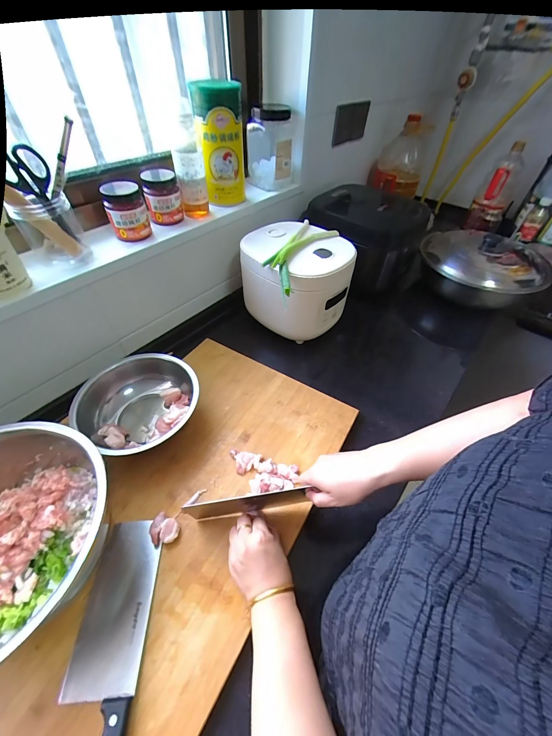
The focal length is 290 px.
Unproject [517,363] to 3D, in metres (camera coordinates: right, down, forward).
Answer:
(0.725, -0.013, 0.867)

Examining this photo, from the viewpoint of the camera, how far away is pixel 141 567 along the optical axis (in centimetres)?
39.0

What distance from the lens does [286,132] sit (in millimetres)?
719

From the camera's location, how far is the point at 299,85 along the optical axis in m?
0.692

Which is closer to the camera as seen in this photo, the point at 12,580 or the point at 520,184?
the point at 12,580

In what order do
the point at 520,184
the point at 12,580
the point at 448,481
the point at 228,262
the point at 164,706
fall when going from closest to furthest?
the point at 448,481 → the point at 164,706 → the point at 12,580 → the point at 228,262 → the point at 520,184

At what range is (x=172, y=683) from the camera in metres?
0.320

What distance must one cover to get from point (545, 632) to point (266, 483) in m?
0.369

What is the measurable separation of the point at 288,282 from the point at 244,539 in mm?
391

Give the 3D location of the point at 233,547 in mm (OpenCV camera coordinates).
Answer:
(-53, 223, 360)

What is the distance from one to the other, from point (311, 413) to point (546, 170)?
1.185 metres

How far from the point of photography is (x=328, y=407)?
562 millimetres

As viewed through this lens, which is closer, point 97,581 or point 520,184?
point 97,581

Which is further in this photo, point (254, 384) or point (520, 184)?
point (520, 184)

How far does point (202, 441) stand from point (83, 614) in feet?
0.845

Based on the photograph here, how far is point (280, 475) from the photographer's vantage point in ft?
1.533

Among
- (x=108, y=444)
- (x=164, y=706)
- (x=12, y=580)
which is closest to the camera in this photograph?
(x=164, y=706)

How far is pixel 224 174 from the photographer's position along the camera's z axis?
633mm

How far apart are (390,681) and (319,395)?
17.90 inches

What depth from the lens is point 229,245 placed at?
0.687 m

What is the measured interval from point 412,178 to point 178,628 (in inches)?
55.27

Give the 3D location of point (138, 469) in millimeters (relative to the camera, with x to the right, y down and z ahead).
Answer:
(-227, 168, 478)

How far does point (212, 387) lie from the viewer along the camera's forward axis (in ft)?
1.929
